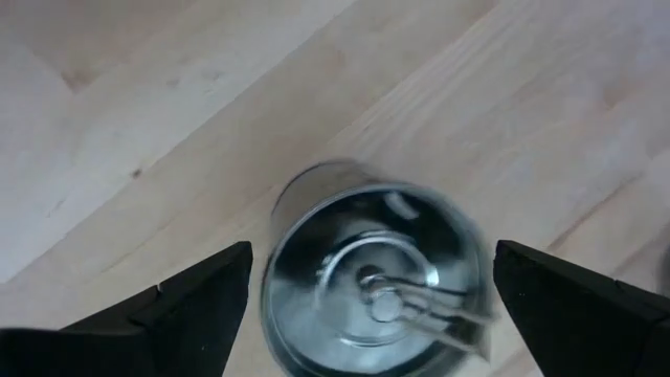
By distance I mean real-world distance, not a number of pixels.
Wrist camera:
The distance of the point at [584, 127] from the point at [156, 160] is about 24.7 cm.
The point at [229, 231] and the point at [139, 119] are 7.2 cm apart.
Measured from the camera, the point at [392, 151] is 18.9 cm away.
Along the camera's viewing axis, the point at [139, 119] is 16.7 cm out.
